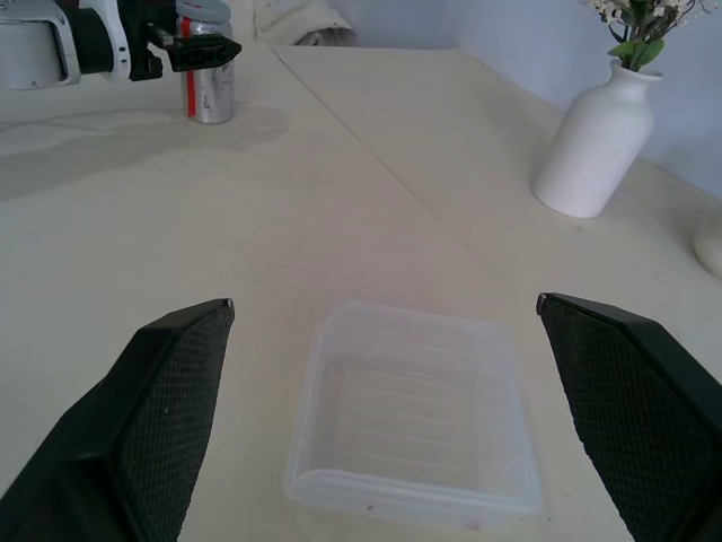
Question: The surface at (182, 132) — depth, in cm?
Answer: The depth is 43.9 cm.

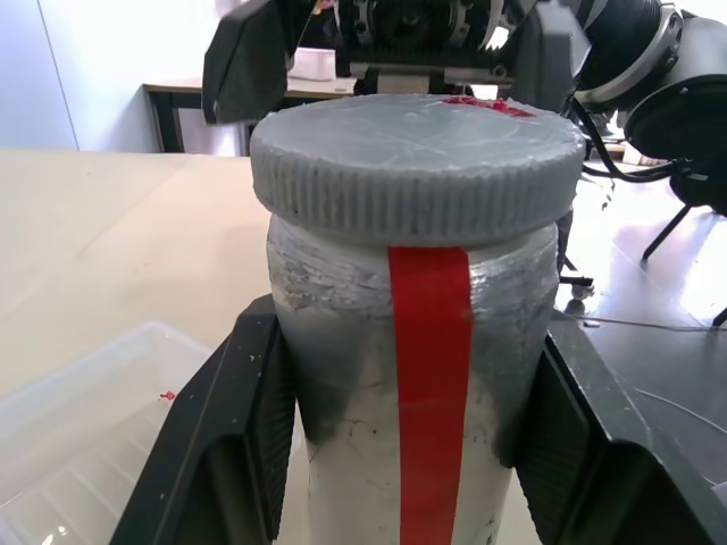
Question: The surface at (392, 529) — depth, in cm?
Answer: The depth is 7.7 cm.

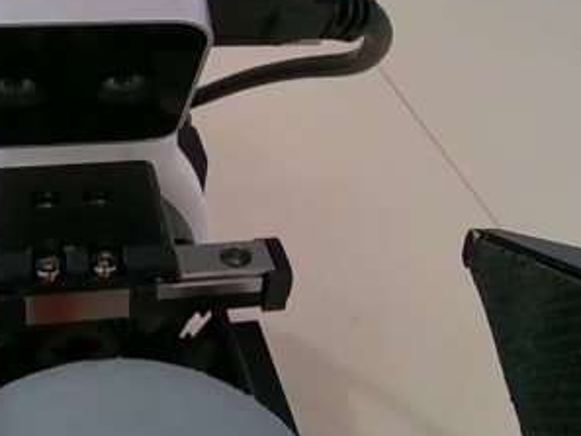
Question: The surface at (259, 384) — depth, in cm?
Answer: The depth is 14.5 cm.

